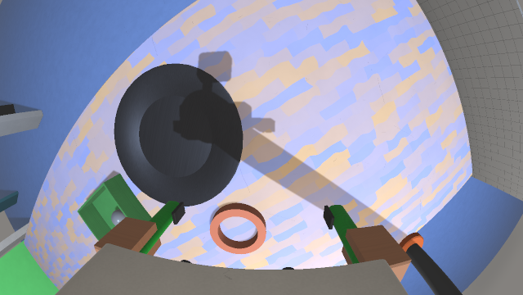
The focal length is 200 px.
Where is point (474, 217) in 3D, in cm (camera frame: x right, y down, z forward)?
(232.0, 76.1, 120.2)

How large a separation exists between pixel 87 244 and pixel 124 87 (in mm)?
499

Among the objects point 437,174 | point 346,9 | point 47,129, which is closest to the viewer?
point 346,9

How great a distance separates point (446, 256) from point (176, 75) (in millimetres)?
2716

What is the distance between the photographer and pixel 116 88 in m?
0.316

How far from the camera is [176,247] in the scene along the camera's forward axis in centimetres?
38.8

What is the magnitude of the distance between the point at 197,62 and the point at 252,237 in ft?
1.130

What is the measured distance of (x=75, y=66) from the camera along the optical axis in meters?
0.907

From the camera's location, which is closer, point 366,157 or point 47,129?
point 366,157

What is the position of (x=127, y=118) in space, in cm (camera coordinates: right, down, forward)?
(-25.2, -5.4, 31.7)

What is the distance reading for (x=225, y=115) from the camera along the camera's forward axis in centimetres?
31.7

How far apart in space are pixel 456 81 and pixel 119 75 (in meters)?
0.753

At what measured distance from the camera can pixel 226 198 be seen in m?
0.361

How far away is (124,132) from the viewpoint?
32.2 centimetres

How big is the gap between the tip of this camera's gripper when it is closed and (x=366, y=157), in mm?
298

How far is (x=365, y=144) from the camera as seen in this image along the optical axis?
341mm

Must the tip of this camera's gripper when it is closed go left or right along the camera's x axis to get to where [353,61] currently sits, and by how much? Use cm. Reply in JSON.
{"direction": "right", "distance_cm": 17.0}

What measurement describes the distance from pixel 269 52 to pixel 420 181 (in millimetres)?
428

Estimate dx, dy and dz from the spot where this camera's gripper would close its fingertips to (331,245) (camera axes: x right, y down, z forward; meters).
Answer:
(0.159, 0.170, 0.255)

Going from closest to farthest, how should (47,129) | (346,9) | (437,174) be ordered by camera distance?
(346,9) < (437,174) < (47,129)

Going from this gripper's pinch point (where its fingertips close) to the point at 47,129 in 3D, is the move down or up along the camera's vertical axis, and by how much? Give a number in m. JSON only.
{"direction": "up", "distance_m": 0.191}

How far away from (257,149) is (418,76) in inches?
14.38

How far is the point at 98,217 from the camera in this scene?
362 millimetres

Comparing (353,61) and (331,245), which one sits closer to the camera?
(353,61)

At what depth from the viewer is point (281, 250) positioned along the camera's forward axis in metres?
0.387

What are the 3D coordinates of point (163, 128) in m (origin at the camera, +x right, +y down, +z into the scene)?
(-0.176, -0.034, 0.330)

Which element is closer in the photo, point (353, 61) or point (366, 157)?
point (353, 61)
